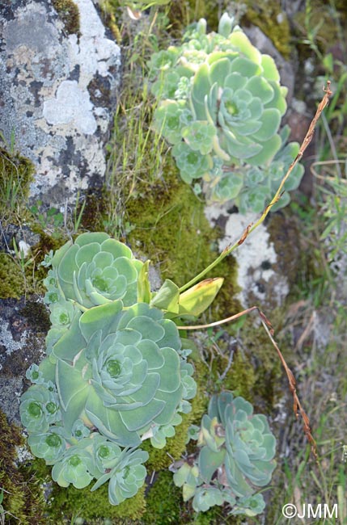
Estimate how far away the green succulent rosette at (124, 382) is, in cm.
109.6
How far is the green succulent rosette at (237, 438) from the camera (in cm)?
120.9
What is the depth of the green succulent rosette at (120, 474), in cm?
112.1
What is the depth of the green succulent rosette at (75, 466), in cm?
111.0
